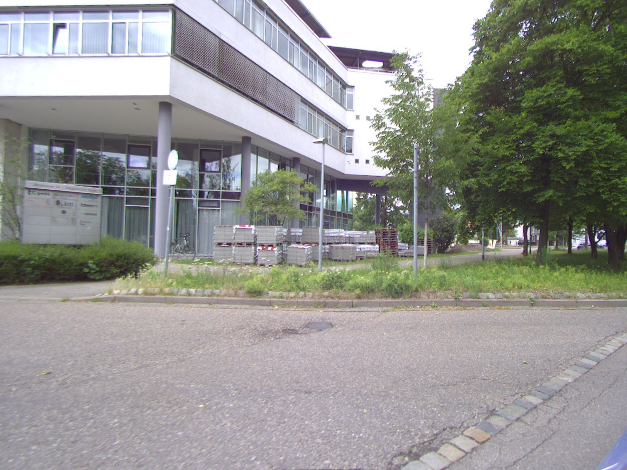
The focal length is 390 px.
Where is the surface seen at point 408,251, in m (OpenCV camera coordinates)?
(5.82, 0.96, 23.60)

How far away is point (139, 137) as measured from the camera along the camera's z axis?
2231cm

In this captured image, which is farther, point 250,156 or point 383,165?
point 250,156

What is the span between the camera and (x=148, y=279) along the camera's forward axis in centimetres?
827

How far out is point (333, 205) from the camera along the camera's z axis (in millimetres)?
35919

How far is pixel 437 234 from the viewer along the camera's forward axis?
30.9 metres

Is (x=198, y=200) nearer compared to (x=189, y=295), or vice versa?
(x=189, y=295)

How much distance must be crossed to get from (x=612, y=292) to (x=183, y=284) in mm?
8885

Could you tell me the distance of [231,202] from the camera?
2247cm

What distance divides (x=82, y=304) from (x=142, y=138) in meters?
17.3

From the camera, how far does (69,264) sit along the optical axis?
407 inches

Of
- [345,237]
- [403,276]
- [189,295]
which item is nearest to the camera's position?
[189,295]

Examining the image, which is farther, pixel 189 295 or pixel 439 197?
pixel 439 197

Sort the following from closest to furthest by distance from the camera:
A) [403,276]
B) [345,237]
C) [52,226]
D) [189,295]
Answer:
[189,295], [403,276], [52,226], [345,237]

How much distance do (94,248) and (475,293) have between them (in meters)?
9.82

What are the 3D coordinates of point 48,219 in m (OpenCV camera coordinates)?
(-7.02, -0.41, 10.70)

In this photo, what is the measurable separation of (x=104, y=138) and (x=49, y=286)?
51.7ft

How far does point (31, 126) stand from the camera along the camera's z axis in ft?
68.3

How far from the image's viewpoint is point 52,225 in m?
10.7

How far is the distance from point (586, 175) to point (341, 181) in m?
23.8

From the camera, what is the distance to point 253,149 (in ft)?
76.7

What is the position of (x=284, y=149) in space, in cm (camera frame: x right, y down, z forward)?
(-177, -511, 2423)

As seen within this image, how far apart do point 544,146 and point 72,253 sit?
13.1 metres
